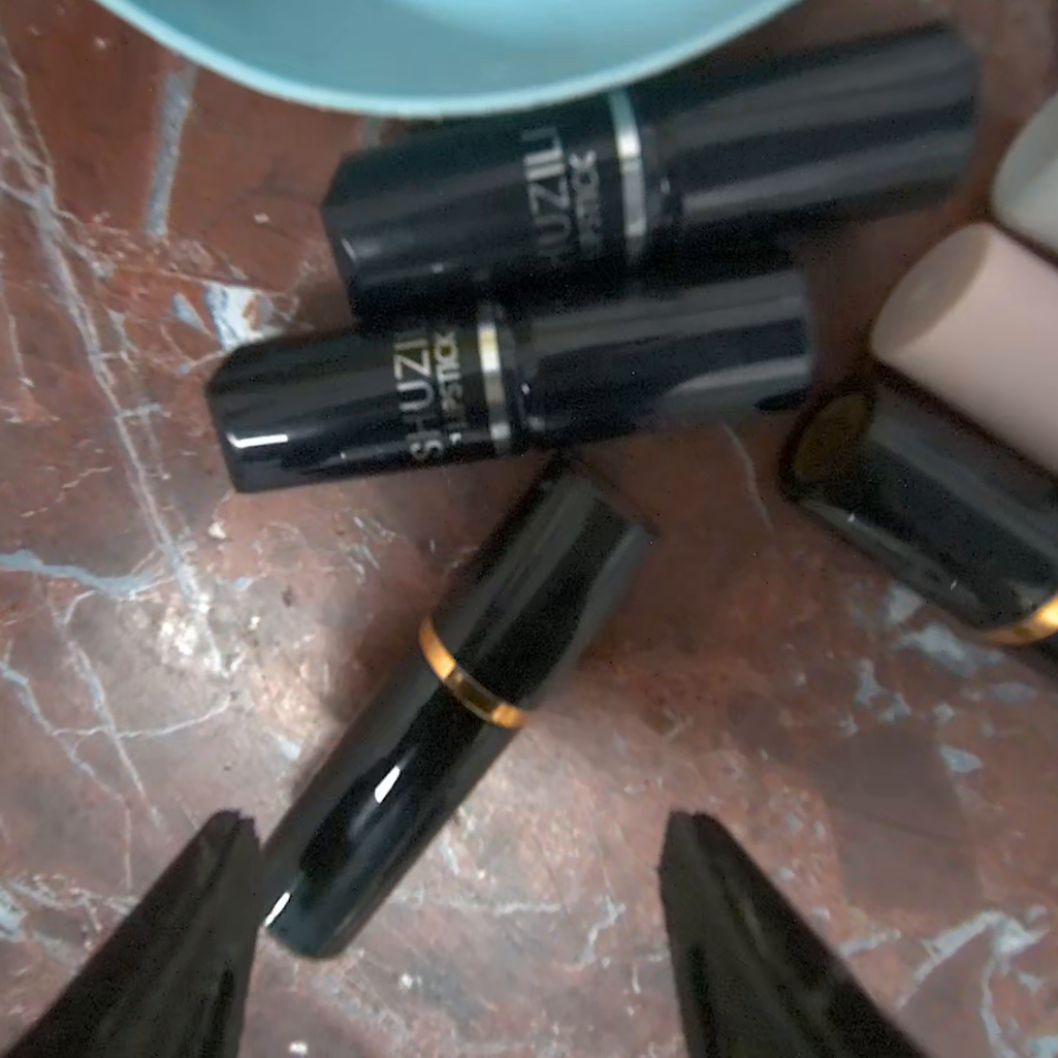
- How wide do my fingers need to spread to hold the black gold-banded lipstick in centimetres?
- Probably around 1.8cm.
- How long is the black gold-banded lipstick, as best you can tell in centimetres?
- 7.7cm, roughly.
